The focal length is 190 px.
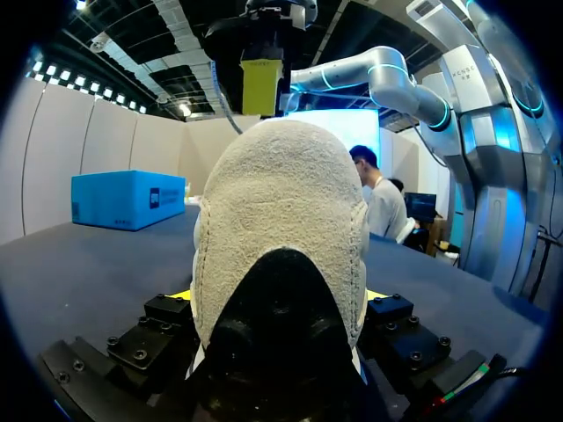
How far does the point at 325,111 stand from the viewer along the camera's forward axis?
5.859 feet

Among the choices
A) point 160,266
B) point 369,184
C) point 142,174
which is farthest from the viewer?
point 369,184

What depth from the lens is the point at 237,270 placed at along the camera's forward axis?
58 mm

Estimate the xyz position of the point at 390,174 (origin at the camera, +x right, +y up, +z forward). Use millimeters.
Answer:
(1487, 551, 2159)

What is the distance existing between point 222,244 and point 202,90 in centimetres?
568.5

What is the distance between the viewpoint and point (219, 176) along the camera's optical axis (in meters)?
0.07

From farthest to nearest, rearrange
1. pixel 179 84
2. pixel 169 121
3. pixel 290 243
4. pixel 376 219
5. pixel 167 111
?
pixel 167 111 → pixel 179 84 → pixel 169 121 → pixel 376 219 → pixel 290 243

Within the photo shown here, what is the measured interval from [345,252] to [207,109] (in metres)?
6.14

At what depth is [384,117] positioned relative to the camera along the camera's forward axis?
2.93m

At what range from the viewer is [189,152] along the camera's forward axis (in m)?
2.31

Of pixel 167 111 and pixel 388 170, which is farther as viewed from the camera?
pixel 167 111

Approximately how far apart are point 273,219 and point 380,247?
1.264ft

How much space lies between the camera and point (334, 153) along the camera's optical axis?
0.221 ft

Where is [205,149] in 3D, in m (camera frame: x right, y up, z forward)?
(-1.025, 0.899, 2.304)

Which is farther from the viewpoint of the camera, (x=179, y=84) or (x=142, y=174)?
(x=179, y=84)

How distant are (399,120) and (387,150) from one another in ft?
4.90

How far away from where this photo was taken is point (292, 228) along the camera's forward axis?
61mm

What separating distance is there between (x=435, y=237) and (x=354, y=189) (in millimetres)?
2794

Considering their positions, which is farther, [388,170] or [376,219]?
[388,170]

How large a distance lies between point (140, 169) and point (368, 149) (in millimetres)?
2590

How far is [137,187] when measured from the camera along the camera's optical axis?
13.18 inches

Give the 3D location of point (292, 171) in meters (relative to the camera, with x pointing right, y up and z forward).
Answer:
(0.004, 0.015, 0.064)

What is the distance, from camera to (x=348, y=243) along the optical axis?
61mm
